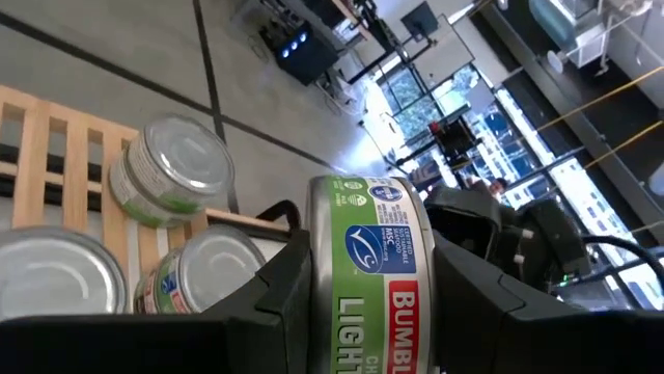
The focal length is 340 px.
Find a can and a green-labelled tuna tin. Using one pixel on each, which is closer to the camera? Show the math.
Can: pixel (371, 238), depth ≈ 9.1 cm
Green-labelled tuna tin: pixel (178, 157), depth ≈ 28.0 cm
Depths: 9.1 < 28.0
Answer: can
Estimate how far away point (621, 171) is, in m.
3.491
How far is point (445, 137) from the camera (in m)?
4.130
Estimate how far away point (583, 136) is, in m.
3.712
